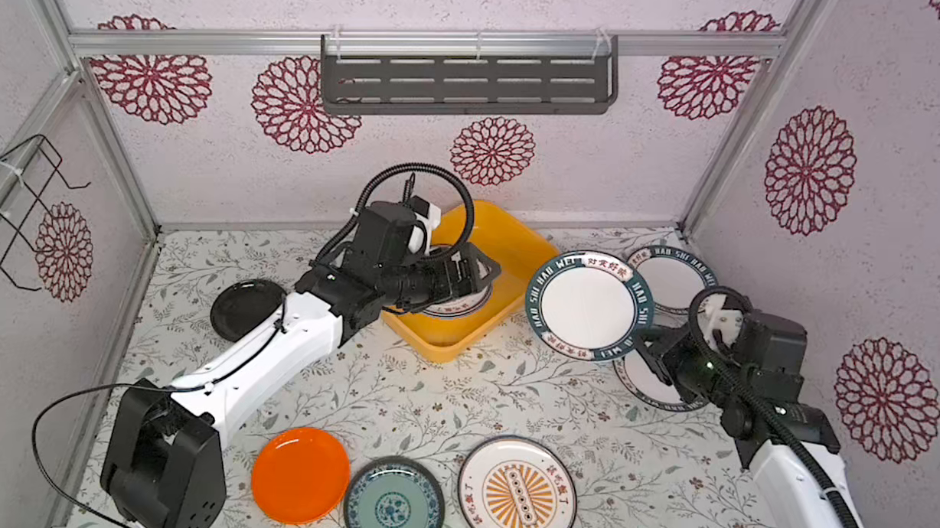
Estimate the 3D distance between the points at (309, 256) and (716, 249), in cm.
88.4
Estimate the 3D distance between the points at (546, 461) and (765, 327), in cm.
40.5
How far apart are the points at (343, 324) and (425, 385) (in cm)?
43.9
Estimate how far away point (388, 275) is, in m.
0.68
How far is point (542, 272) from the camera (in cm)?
87.4
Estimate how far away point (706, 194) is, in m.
1.20
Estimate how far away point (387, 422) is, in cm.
95.4
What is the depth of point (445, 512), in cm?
84.8
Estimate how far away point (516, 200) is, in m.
1.26
